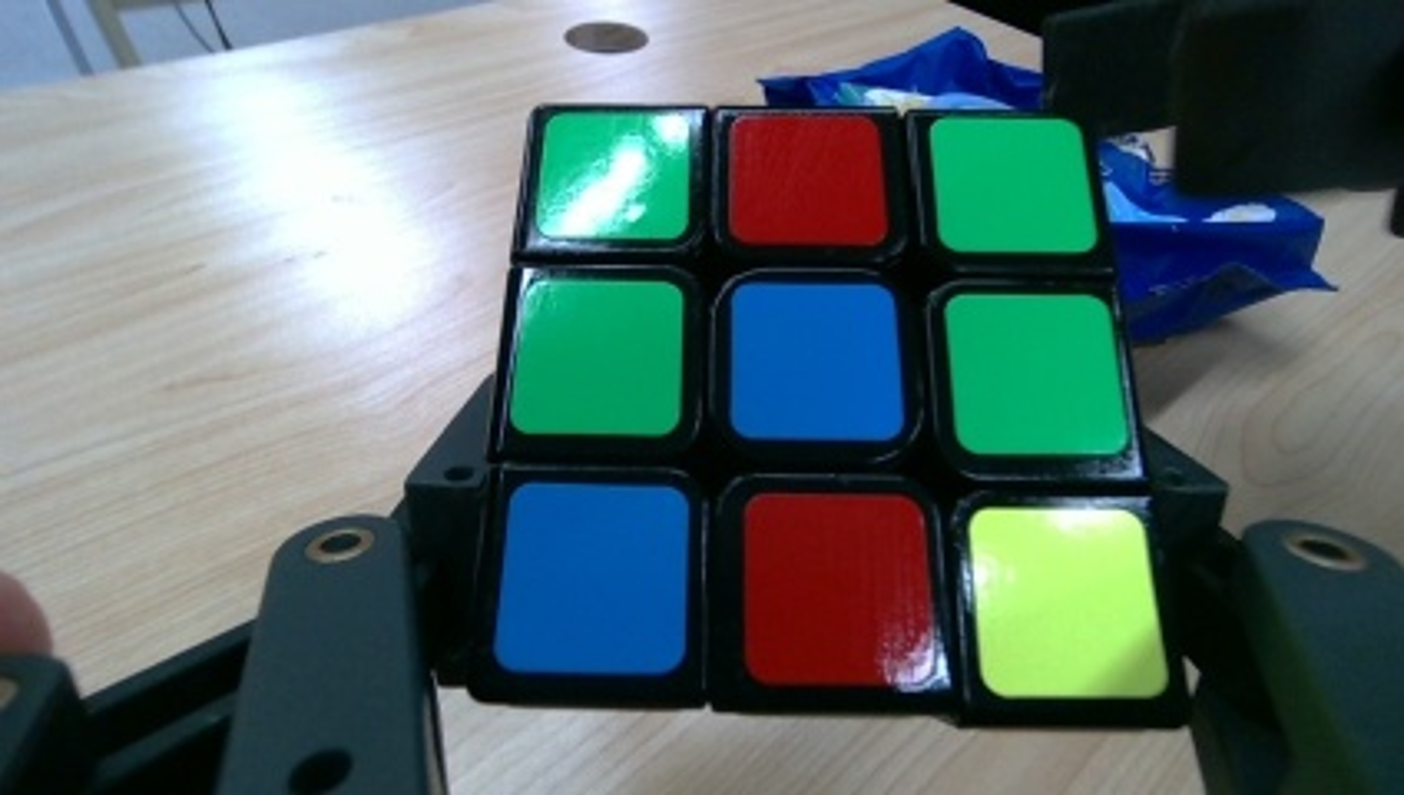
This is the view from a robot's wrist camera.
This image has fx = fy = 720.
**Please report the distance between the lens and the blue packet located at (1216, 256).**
252 mm.

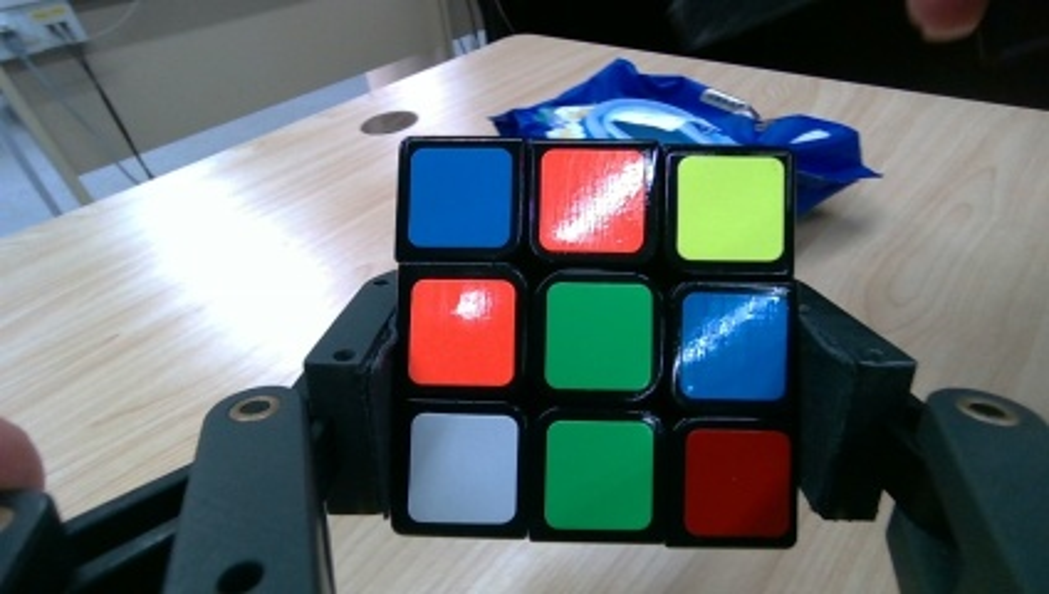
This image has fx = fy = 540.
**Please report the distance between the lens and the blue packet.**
333 mm.

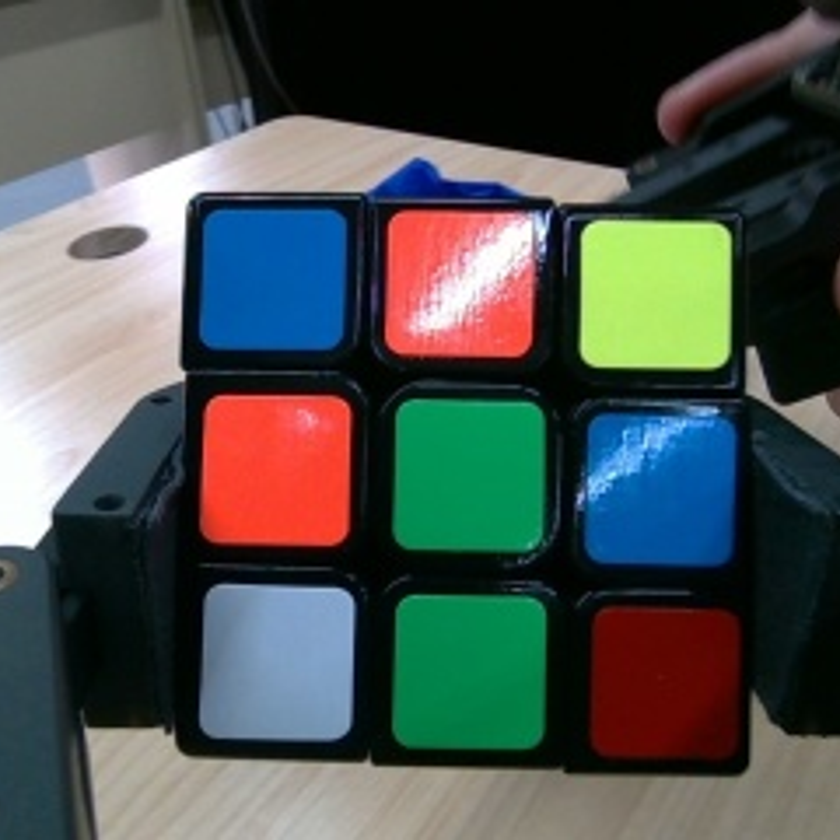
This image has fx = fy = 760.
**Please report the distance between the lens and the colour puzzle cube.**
82 mm.

